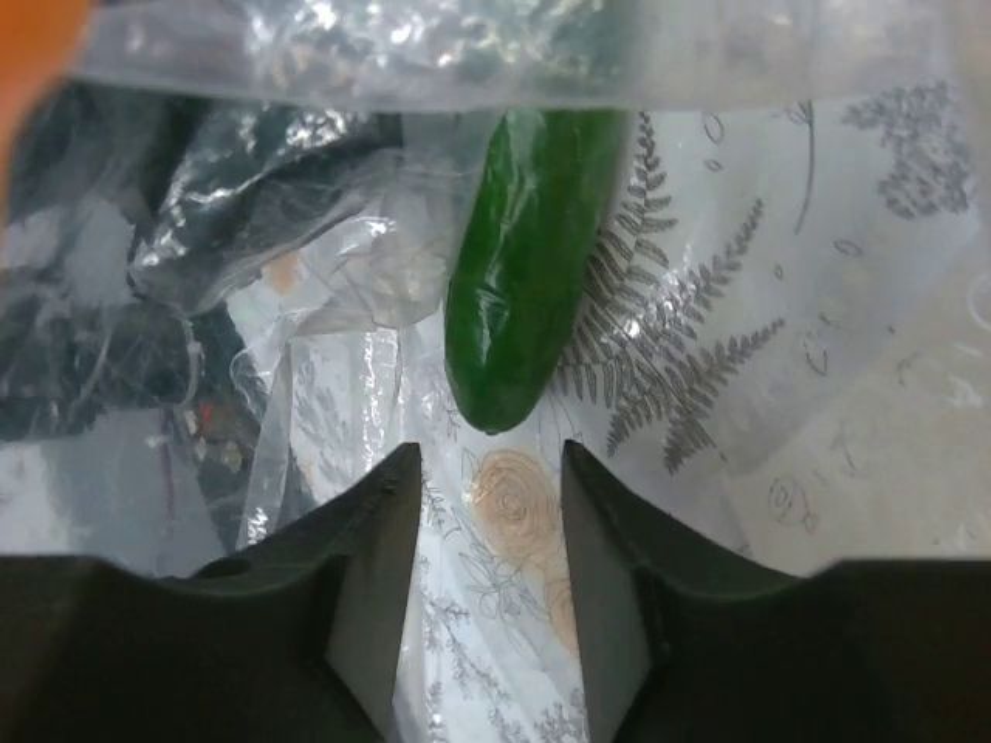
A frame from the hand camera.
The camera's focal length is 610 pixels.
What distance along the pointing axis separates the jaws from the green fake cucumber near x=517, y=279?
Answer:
approximately 0.028m
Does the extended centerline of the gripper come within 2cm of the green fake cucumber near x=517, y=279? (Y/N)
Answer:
N
